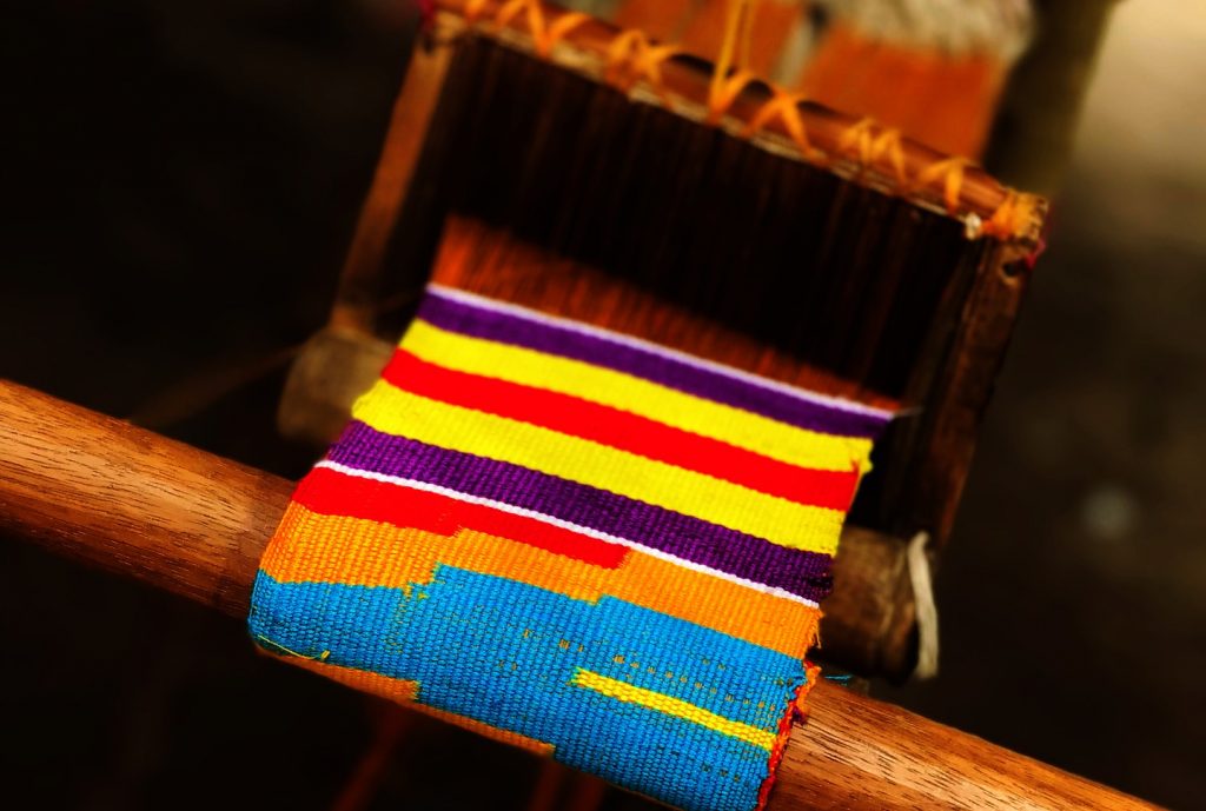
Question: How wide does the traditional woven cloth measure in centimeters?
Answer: 10.0 cm.

